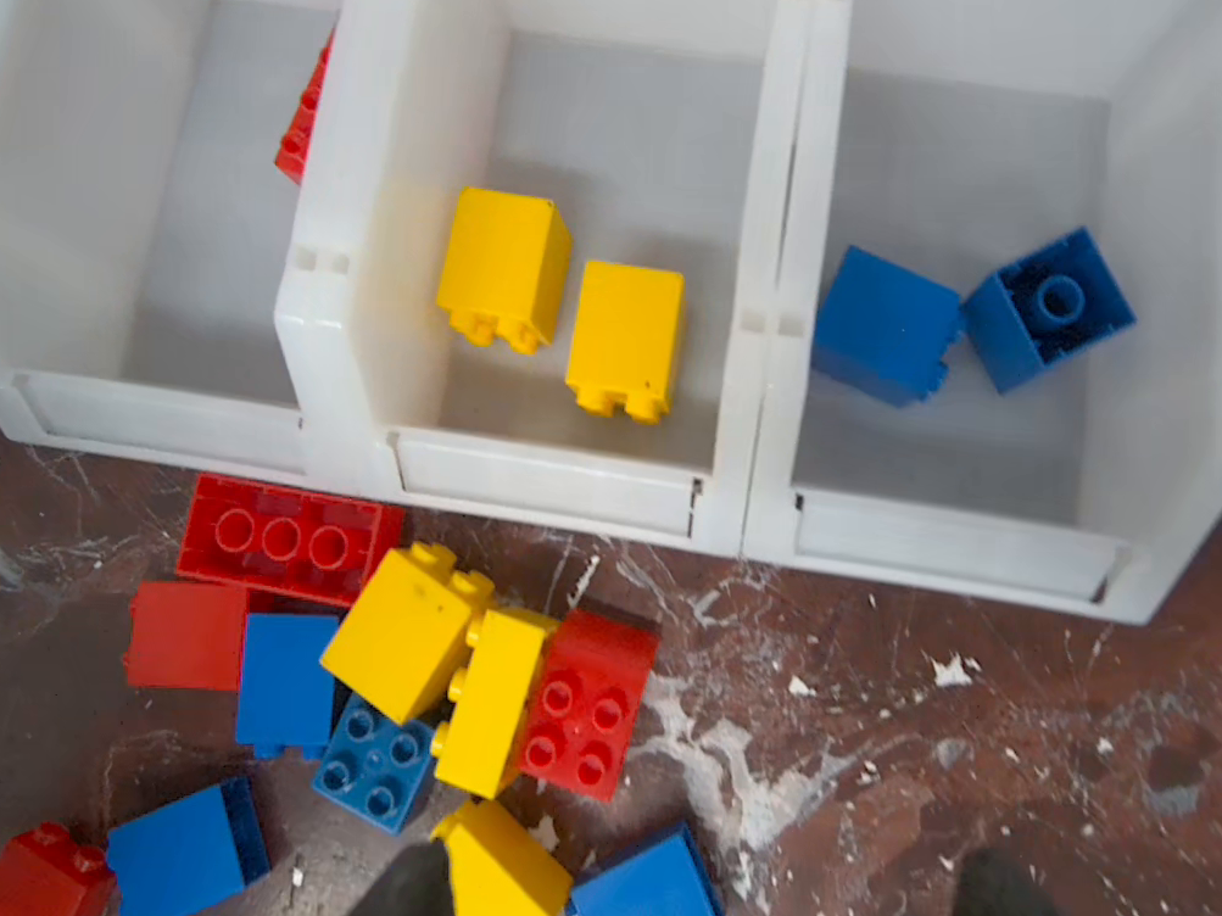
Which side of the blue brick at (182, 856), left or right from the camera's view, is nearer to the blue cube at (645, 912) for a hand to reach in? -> right
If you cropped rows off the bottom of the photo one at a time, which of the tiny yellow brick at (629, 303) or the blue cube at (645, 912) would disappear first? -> the blue cube
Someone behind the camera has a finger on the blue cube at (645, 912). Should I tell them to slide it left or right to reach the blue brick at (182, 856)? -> left
